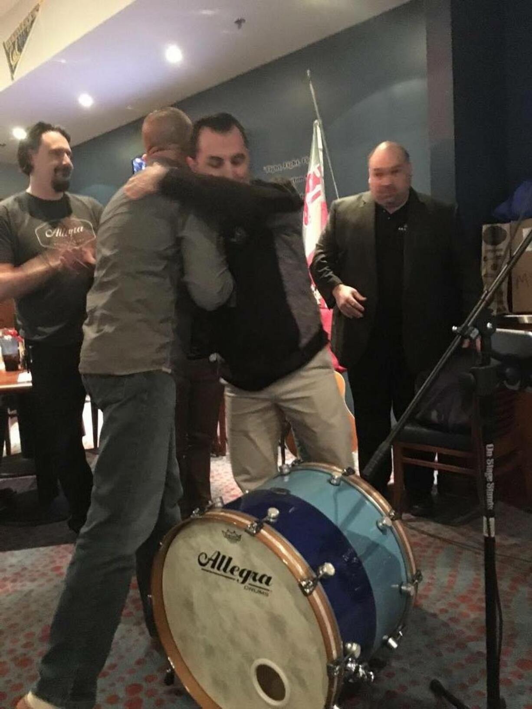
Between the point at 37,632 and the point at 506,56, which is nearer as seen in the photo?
the point at 37,632

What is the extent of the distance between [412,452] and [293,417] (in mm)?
1163

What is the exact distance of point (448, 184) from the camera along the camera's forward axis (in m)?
2.75

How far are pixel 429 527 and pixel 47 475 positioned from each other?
1.74 m

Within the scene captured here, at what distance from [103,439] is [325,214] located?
2.64 meters

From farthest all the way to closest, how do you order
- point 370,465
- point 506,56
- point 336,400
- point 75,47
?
1. point 75,47
2. point 506,56
3. point 336,400
4. point 370,465

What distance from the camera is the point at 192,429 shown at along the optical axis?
245 centimetres

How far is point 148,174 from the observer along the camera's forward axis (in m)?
1.30

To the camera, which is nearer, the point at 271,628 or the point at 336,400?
the point at 271,628

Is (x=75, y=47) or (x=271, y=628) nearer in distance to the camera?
(x=271, y=628)

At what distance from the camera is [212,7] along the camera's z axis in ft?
10.4

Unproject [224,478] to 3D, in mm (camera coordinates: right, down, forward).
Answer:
(-218, 646, 3180)

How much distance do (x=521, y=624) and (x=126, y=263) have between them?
150cm

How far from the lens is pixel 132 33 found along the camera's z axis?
11.2 ft

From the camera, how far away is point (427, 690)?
1.51 metres

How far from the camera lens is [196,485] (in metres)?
2.50

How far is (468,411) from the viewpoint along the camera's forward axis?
7.73 ft

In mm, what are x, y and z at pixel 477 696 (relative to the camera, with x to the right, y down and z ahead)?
(510, 826, 1475)

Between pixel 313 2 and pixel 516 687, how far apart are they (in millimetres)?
3116

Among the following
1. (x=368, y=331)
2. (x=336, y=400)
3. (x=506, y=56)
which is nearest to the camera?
(x=336, y=400)

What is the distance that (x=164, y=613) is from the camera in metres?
1.41

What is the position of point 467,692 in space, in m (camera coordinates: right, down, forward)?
(0.49, 0.83, 1.50)

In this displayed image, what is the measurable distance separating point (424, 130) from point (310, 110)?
0.88m
